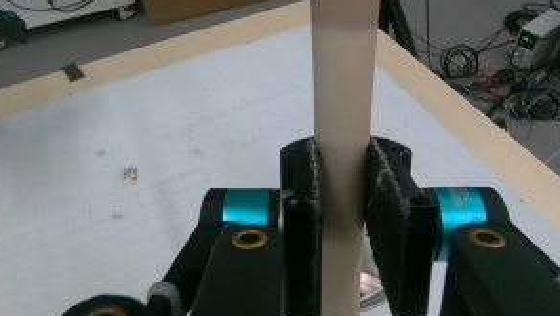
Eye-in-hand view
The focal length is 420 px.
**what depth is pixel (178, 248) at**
38.5 cm

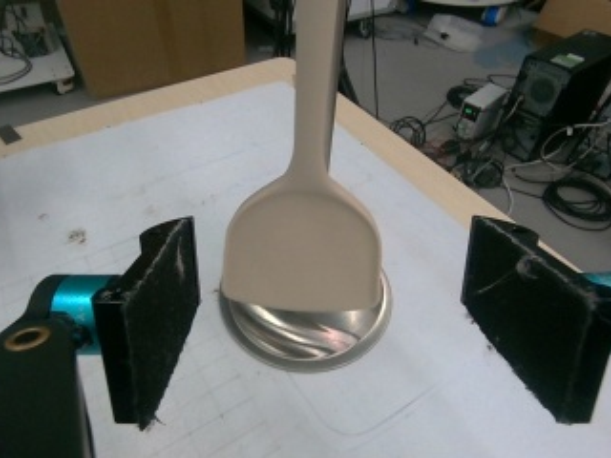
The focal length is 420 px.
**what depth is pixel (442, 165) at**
155.5 cm

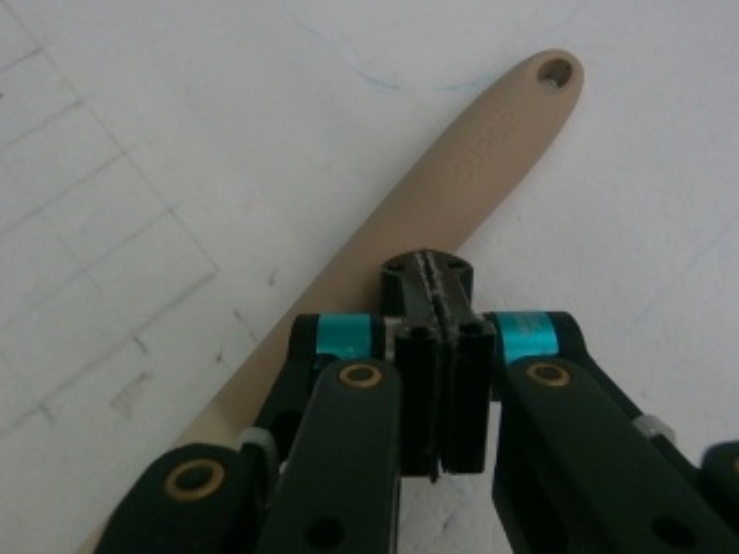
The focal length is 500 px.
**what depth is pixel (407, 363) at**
7.2 cm

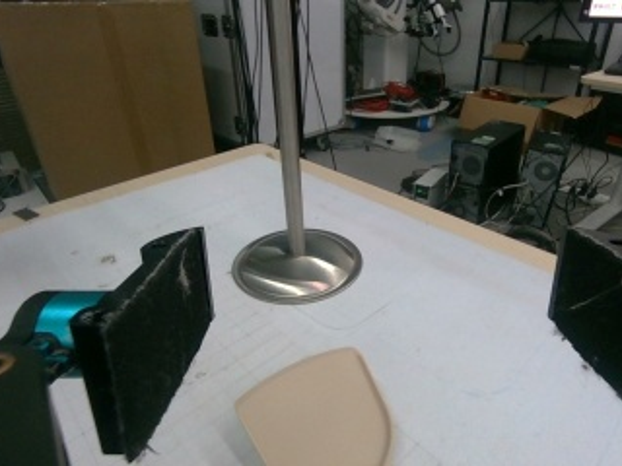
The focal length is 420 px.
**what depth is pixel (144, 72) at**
192.3 cm

